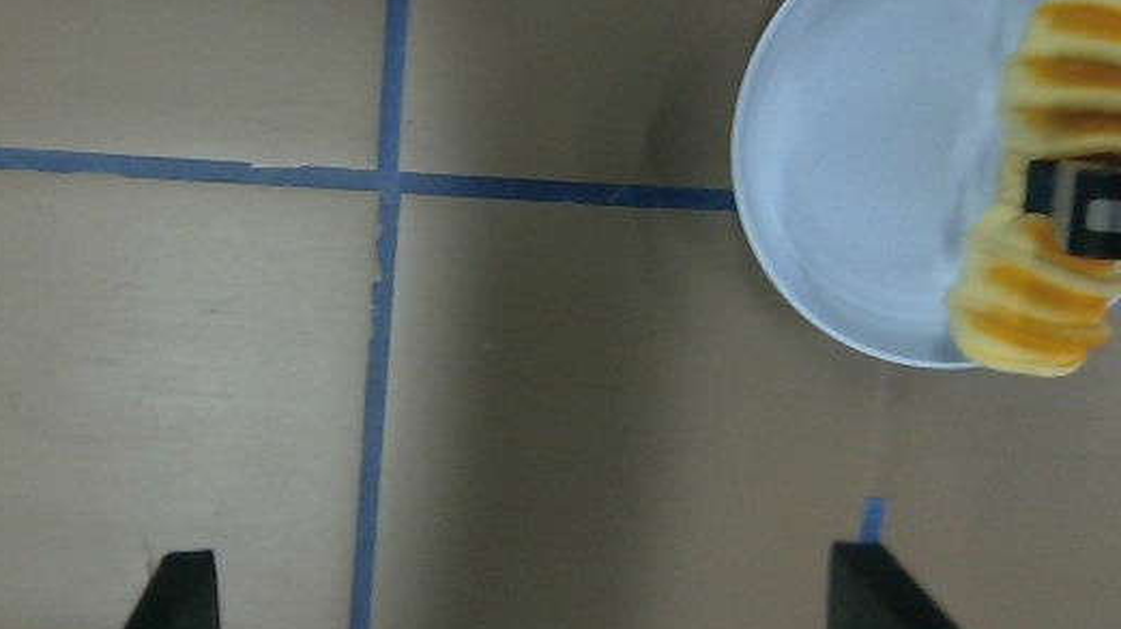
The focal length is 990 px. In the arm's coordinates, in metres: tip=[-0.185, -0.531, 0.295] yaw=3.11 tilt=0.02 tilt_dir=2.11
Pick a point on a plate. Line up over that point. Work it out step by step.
Plate: pixel (875, 142)
Spot straight below the gripper: (460, 254)
Error right in the image ≈ 0.189 m
Error up in the image ≈ 0.050 m
Image right, in the arm's axes = (cos(yaw), sin(yaw)) = (cos(3.11), sin(3.11)) = (-1.000, 0.032)
Image up, in the arm's axes = (-sin(yaw), cos(yaw)) = (-0.032, -1.000)
Move = error right × image right + error up × image up = 0.189 × (-1.000, 0.032) + 0.050 × (-0.032, -1.000) = (-0.191, -0.044) m
Goal = tip + move = (-0.185, -0.531) + (-0.191, -0.044) = (-0.376, -0.575) m
Distance to move = √((-0.191)² + (-0.044)²) = 0.196 m
Lined up before the move (within 0.02 m)? 0.196 ≥ 0.02, so no
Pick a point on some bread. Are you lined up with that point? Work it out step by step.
Bread: pixel (1042, 228)
Spot straight below the gripper: (460, 254)
Error right in the image ≈ 0.235 m
Error up in the image ≈ 0.017 m
Image right, in the arm's axes = (cos(yaw), sin(yaw)) = (cos(3.11), sin(3.11)) = (-1.000, 0.032)
Image up, in the arm's axes = (-sin(yaw), cos(yaw)) = (-0.032, -1.000)
Move = error right × image right + error up × image up = 0.235 × (-1.000, 0.032) + 0.017 × (-0.032, -1.000) = (-0.236, -0.009) m
Goal = tip + move = (-0.185, -0.531) + (-0.236, -0.009) = (-0.421, -0.540) m
Distance to move = √((-0.236)² + (-0.009)²) = 0.236 m
Lined up (within 0.02 m)? 0.236 ≥ 0.02, so no
